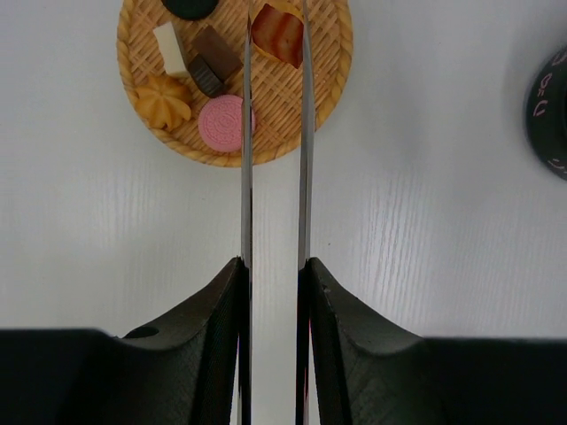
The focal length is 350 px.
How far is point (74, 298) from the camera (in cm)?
31.2
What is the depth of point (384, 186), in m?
0.28
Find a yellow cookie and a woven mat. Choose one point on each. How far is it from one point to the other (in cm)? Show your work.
Yellow cookie: at (163, 100), depth ≈ 25.5 cm
Woven mat: at (323, 83), depth ≈ 25.8 cm
Difference across the image ≈ 11.9 cm
Depth difference = 25.8 − 25.5 = 0.3 cm
Total distance = √(difference across the image² + depth difference²) = √(11.9² + 0.3²) = 11.9 cm
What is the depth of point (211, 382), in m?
0.07
